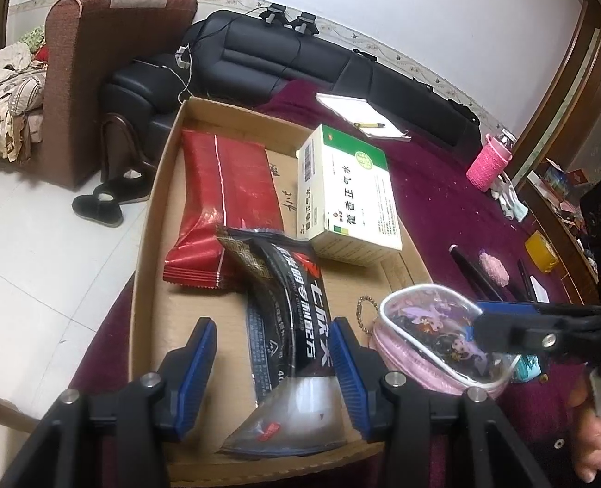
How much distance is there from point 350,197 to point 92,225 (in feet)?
3.915

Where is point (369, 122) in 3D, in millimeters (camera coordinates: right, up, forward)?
(157, 269, 579)

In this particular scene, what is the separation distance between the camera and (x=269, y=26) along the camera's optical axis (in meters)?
1.190

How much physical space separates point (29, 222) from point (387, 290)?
54.82 inches

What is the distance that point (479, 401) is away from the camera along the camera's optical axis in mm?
63

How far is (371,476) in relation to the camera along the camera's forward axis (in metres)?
0.126

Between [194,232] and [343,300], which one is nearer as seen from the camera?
[194,232]

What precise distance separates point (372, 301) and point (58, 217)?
51.80 inches

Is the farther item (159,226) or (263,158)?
(263,158)

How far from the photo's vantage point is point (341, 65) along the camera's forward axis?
128.2 centimetres

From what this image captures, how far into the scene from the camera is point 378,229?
8.05 inches

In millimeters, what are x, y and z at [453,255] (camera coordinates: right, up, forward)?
(205, -14, 340)

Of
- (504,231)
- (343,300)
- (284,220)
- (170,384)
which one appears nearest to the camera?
(170,384)

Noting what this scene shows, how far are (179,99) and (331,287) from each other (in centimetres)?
120.7

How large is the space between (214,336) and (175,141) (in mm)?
176

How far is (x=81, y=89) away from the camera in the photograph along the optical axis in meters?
0.735

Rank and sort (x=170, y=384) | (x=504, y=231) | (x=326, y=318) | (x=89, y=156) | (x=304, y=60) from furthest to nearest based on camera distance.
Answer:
1. (x=304, y=60)
2. (x=89, y=156)
3. (x=504, y=231)
4. (x=326, y=318)
5. (x=170, y=384)

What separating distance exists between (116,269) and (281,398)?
104.5cm

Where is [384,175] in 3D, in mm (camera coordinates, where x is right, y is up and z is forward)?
(73, 59, 233)

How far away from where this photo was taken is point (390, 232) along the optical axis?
210 millimetres

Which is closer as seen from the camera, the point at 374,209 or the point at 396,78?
the point at 374,209

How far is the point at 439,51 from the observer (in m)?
1.321

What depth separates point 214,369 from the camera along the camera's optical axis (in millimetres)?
134
